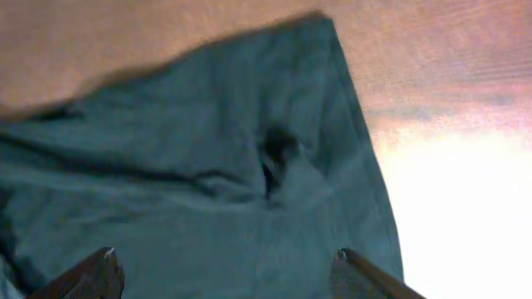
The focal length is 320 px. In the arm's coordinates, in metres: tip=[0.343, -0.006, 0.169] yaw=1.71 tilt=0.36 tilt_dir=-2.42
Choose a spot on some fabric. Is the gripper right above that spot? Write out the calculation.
Fabric: pixel (202, 168)
Where the gripper would land: (268, 163)
Error right in the picture ≈ -0.058 m
Error up in the picture ≈ -0.007 m
Picture right, in the arm's axes = (cos(yaw), sin(yaw)) = (cos(1.71), sin(1.71)) = (-0.139, 0.990)
Picture up, in the arm's axes = (-sin(yaw), cos(yaw)) = (-0.990, -0.139)
Move = error right · picture right + error up · picture up = -0.058 · (-0.139, 0.990) + (-0.007) · (-0.990, -0.139) = (0.015, -0.056) m
Target = tip + move = (0.343, -0.006) + (0.015, -0.056) = (0.358, -0.062) m
Distance to move = √(0.015² + (-0.056)²) = 0.058 m
Lined up (within 0.02 m)? 0.058 ≥ 0.02, so no
